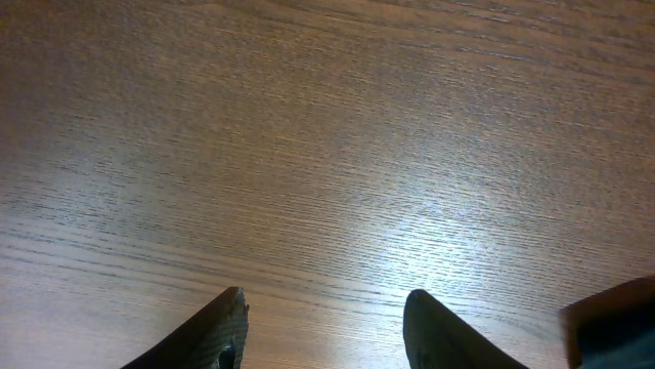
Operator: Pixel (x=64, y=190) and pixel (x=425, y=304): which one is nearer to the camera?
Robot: pixel (x=425, y=304)
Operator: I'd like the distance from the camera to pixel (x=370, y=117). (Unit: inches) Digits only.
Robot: 6.2
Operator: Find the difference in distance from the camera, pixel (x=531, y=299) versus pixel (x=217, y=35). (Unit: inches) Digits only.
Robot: 2.7
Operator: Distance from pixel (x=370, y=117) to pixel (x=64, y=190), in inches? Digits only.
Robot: 6.9
